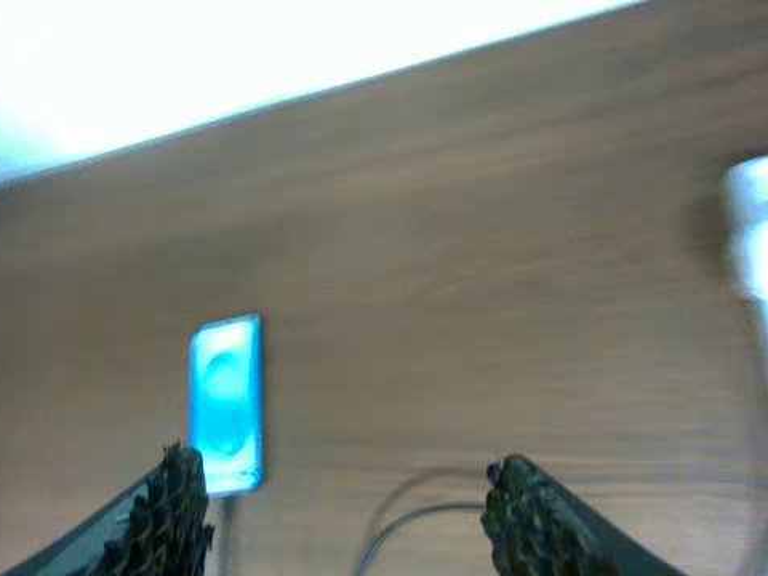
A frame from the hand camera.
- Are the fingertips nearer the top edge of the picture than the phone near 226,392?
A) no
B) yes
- A)
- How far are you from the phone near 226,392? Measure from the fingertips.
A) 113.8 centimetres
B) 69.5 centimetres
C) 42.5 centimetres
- C)
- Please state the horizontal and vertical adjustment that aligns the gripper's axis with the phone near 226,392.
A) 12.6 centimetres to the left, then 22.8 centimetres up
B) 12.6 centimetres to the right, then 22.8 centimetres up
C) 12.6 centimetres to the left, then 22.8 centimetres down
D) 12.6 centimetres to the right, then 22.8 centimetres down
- C)
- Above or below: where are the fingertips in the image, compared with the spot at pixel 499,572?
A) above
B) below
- A)
